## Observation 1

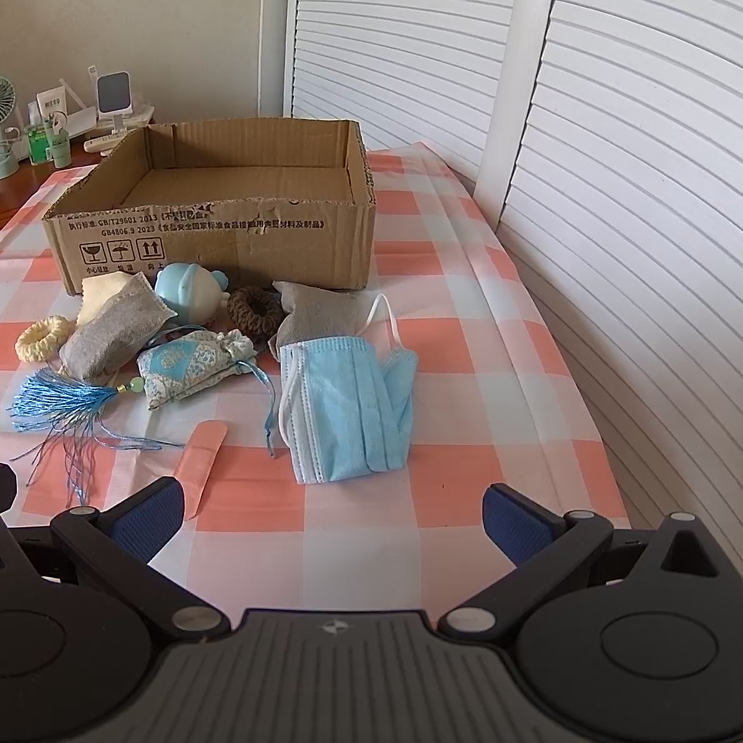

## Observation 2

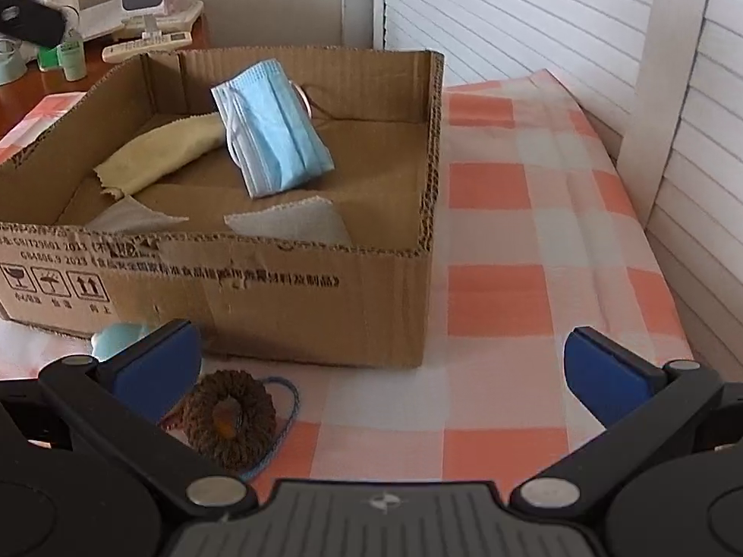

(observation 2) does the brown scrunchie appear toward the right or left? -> Left
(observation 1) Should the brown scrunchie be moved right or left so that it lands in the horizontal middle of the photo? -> Right
